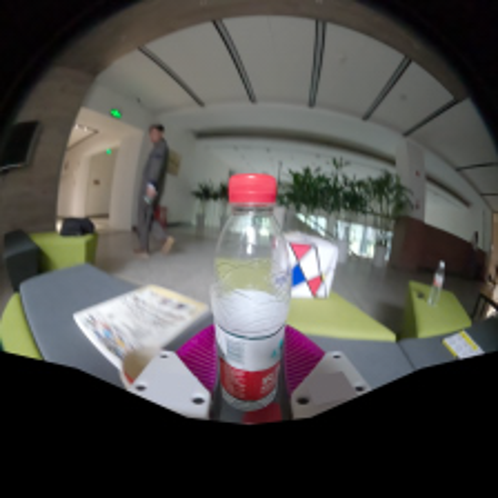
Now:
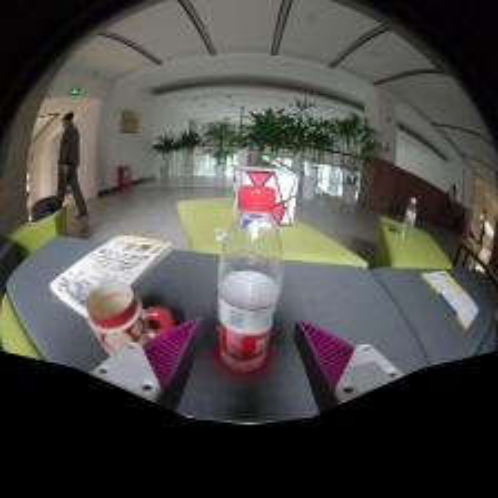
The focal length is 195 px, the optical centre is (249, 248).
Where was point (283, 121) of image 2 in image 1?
[320, 180]
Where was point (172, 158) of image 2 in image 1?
[209, 207]
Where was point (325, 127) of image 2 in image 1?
[359, 187]
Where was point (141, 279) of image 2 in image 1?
[175, 340]
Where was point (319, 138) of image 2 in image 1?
[353, 199]
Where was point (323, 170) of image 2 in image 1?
[356, 230]
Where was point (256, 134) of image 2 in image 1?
[294, 194]
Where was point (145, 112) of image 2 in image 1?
[186, 155]
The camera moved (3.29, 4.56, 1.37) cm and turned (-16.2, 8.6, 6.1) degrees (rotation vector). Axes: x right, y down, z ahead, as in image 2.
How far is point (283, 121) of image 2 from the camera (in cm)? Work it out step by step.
Same point in image 1: (320, 180)
Lens distortion: too large to triangulate
Depth ≈ 287.6 cm
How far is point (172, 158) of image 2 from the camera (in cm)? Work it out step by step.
Same point in image 1: (209, 207)
Lens distortion: too large to triangulate
Depth ≈ 575.0 cm
